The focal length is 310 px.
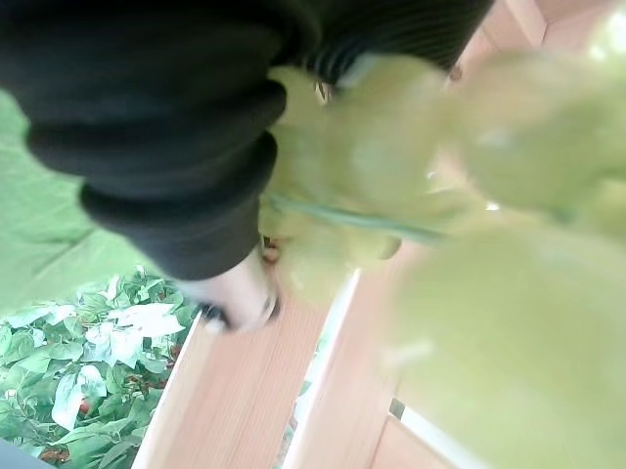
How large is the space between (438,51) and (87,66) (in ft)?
0.289

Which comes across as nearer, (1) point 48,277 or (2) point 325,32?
(2) point 325,32

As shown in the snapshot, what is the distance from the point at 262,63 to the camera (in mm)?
61

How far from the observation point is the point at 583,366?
0.073 meters

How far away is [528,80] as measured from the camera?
10.6cm

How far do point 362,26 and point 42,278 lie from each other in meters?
0.174

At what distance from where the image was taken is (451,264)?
3.47 inches

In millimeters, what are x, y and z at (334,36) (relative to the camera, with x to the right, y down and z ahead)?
(10, -59, 86)

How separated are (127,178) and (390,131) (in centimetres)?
7.8

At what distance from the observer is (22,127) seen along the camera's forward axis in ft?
0.381

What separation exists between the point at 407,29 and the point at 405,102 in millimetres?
18

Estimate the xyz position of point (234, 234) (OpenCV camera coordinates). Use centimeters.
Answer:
(-1.9, -0.4, 9.0)

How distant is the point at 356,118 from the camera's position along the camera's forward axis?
0.100m

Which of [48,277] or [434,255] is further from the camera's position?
[48,277]

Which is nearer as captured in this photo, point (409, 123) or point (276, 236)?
point (409, 123)

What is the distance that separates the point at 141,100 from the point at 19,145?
0.356ft

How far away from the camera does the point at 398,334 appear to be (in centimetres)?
9.5

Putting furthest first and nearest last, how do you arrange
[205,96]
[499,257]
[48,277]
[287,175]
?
[48,277] → [287,175] → [499,257] → [205,96]

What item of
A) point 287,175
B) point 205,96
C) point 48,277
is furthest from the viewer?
point 48,277

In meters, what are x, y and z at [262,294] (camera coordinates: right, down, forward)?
(-0.015, 0.019, 0.130)

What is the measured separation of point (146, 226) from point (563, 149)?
126 millimetres

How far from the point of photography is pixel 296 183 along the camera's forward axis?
0.112m

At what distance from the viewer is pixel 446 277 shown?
8.8 cm
